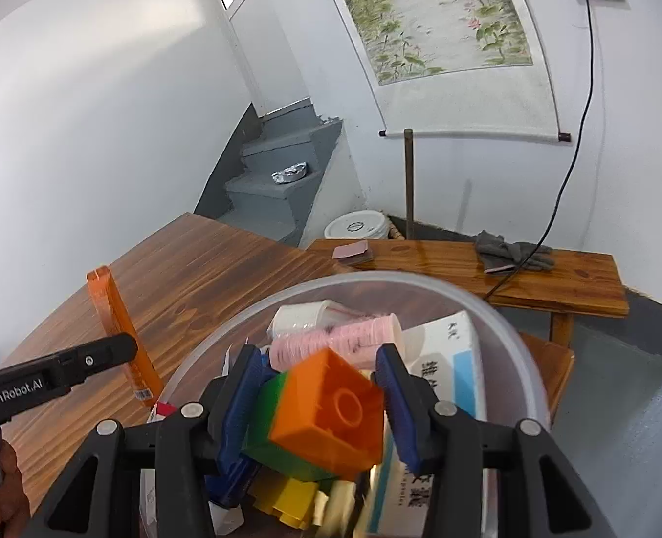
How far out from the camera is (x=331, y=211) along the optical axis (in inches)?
58.64

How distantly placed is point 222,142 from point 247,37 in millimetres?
784

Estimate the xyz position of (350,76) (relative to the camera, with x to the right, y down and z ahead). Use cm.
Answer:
(9.4, -83.3, 110.8)

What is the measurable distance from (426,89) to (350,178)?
658 mm

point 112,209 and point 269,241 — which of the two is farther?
point 112,209

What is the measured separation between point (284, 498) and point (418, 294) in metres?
0.14

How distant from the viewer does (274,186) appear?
142.8 centimetres

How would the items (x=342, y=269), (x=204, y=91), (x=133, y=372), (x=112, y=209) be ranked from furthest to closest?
(x=204, y=91)
(x=112, y=209)
(x=342, y=269)
(x=133, y=372)

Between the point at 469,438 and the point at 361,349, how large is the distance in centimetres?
8.3

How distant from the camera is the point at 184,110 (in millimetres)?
1618

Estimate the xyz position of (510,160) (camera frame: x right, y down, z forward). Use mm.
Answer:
(592, -358, 813)

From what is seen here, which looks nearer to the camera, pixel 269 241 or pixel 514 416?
pixel 514 416

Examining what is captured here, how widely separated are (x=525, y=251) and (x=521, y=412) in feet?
2.10

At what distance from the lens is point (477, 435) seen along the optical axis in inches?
2.42

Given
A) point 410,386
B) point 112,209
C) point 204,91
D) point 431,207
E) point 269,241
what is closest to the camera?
point 410,386

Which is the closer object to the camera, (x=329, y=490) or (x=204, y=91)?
(x=329, y=490)

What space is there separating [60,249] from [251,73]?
5.736ft

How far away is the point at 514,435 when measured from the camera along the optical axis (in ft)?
0.21

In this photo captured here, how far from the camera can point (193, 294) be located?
14.16 inches

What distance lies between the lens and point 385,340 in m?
0.14

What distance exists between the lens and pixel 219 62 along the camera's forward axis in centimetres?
164.2

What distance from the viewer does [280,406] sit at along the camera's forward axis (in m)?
0.09

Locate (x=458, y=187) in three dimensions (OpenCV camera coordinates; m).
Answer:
(0.496, -0.316, 1.062)
